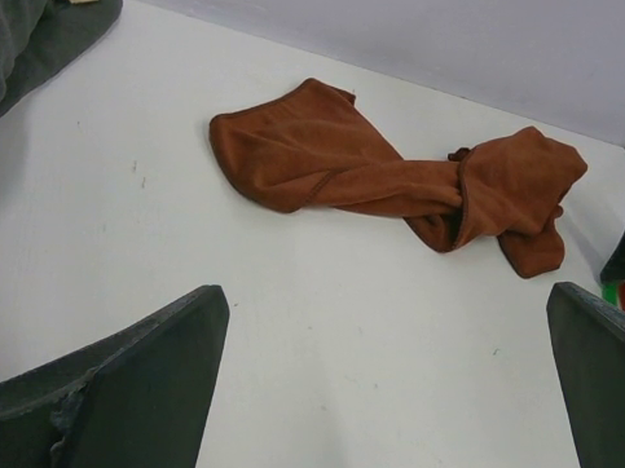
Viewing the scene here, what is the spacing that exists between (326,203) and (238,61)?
0.668ft

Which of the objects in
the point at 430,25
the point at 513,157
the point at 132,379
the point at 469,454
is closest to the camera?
the point at 132,379

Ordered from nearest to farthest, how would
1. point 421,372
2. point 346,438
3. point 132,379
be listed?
1. point 132,379
2. point 346,438
3. point 421,372

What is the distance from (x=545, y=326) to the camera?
482mm

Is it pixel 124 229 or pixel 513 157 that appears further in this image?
pixel 513 157

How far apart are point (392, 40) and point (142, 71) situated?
32.6 centimetres

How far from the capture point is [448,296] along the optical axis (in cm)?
45.9

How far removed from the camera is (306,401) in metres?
0.346

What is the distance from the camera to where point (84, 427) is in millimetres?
86

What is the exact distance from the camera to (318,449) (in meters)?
0.328

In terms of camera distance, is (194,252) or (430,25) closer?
(194,252)

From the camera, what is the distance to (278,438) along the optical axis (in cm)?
32.4

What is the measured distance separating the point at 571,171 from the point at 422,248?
0.735ft

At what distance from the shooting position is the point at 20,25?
1.207ft

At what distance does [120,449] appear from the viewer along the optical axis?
0.097 meters

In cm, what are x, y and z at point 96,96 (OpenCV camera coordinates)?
(-16.4, -10.6, 45.6)

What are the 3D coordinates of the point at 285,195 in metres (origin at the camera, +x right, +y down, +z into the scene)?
(-0.019, -0.030, 0.443)

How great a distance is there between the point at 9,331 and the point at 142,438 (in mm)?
241

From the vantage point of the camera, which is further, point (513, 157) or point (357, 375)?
point (513, 157)

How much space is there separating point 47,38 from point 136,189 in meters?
0.146

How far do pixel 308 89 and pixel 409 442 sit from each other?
1.171 feet

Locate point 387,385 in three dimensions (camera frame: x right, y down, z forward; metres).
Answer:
(0.051, 0.103, 0.375)

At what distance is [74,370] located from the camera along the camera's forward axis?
0.097 m
